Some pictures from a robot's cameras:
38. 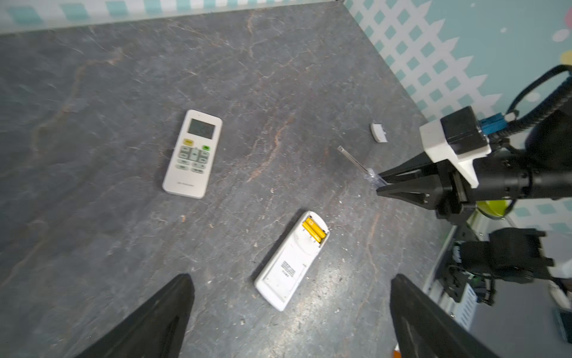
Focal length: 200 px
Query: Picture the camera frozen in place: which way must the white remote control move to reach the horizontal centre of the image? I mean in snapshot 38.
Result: right
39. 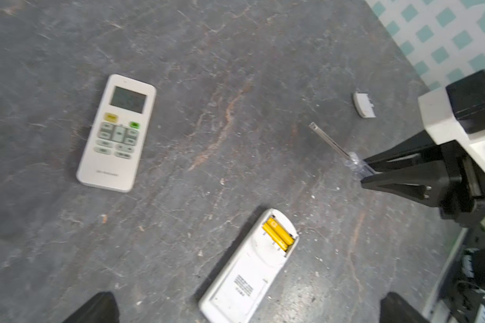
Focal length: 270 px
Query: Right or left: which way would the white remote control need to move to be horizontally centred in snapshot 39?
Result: right
